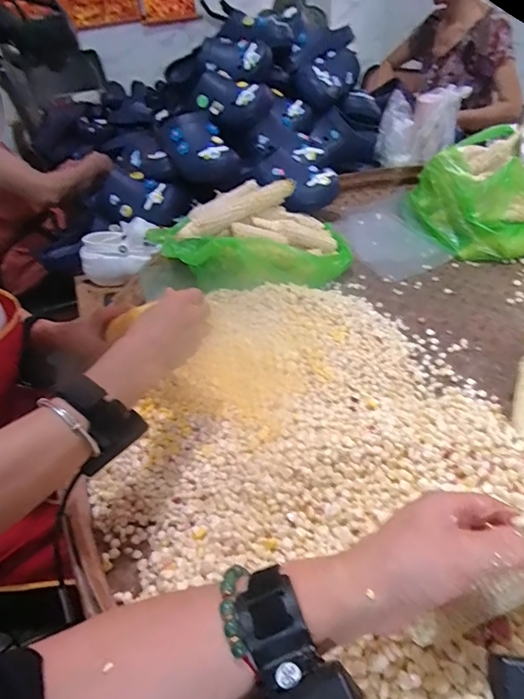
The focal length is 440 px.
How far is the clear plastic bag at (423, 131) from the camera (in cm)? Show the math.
Opposite edges: (379, 162), (471, 88)
True size ≈ 29.9 cm
Size in the image = √((471 − 379)² + (162 − 88)²) = 118 px
Distance from the camera = focal length × true size / size in the image = 440 × 29.9 / 118 = 111.5 cm
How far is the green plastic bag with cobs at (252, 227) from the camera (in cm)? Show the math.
Opposite edges: (151, 243), (341, 236)
True size ≈ 35.8 cm
Size in the image = √((341 − 151)² + (243 − 236)²) = 190 px
Distance from the camera = focal length × true size / size in the image = 440 × 35.8 / 190 = 82.9 cm
